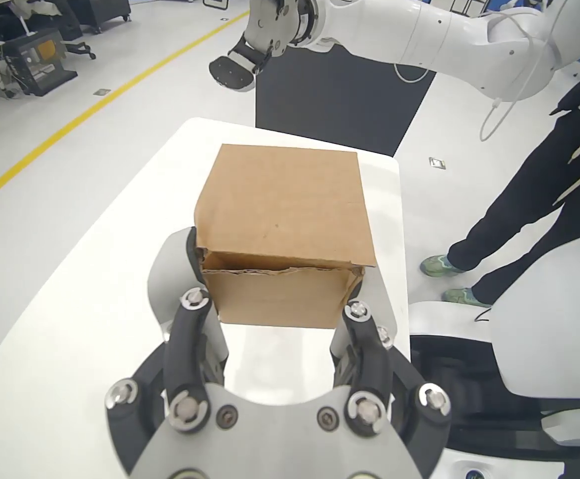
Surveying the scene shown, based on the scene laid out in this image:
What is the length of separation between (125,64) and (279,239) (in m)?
3.44

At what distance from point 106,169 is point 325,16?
5.452 feet

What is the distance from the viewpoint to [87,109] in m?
1.83

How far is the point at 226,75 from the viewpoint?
0.30 meters

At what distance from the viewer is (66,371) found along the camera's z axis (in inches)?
11.40

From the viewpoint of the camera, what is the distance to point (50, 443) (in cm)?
23.7

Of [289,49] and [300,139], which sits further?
[289,49]

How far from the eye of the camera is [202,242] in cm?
9.7

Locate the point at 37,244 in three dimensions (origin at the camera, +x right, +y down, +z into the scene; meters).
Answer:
(-1.298, 0.023, 1.090)

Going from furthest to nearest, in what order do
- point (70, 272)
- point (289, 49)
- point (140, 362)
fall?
point (289, 49) → point (70, 272) → point (140, 362)

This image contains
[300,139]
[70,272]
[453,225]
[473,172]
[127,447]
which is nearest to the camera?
[127,447]

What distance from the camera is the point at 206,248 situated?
9.6 centimetres

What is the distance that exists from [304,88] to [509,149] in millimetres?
2278

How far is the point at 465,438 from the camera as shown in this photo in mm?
619

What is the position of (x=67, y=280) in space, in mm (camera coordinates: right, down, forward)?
(-375, 68, 365)

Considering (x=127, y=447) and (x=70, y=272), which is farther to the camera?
(x=70, y=272)

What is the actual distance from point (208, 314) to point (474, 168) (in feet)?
8.07

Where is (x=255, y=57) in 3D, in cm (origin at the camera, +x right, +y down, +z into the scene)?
(-4.5, -23.7, 31.0)

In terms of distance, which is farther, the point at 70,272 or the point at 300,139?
the point at 300,139

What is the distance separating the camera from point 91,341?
1.040 ft

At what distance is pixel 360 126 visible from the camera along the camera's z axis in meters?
1.17

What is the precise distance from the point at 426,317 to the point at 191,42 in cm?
389.5

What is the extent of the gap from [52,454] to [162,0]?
685.0 centimetres
